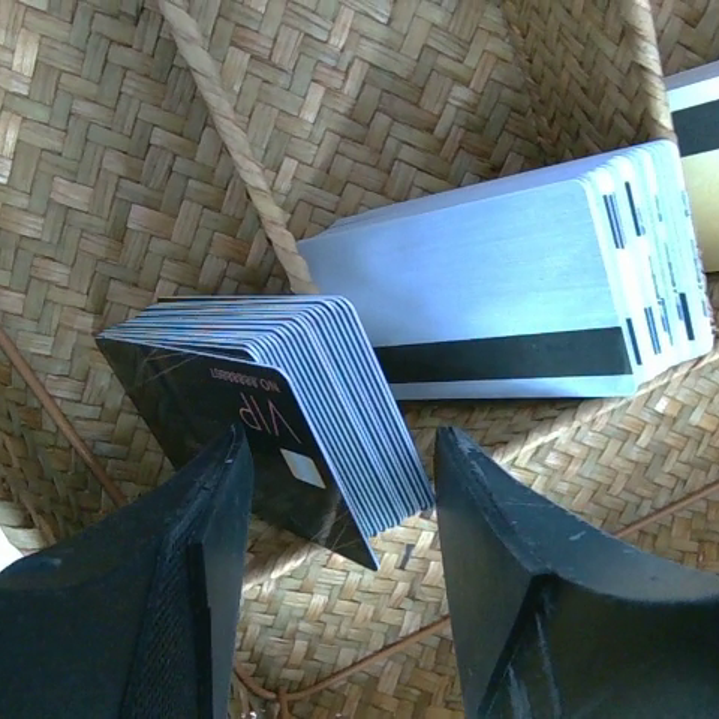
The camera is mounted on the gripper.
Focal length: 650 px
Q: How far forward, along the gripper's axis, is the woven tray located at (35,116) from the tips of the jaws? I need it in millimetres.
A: About 75 millimetres.
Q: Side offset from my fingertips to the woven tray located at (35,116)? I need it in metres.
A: Left by 0.081 metres.
